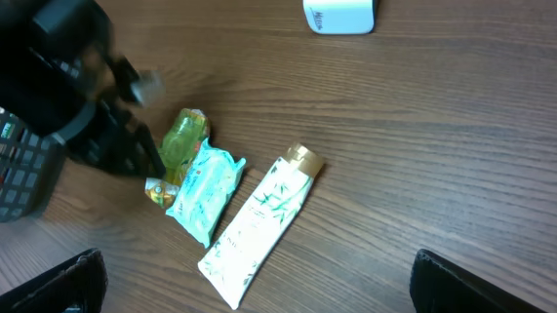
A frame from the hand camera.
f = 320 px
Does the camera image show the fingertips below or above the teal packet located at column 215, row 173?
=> below
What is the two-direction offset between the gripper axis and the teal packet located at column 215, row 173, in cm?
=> 5.8 centimeters left, then 13.5 centimeters down
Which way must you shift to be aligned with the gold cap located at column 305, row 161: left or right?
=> right
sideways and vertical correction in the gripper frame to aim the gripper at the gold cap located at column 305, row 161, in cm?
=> 5.5 centimeters right, then 9.2 centimeters down
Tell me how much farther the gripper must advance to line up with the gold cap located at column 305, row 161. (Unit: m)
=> 0.256 meters
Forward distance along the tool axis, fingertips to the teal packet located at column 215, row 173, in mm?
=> 307 millimeters
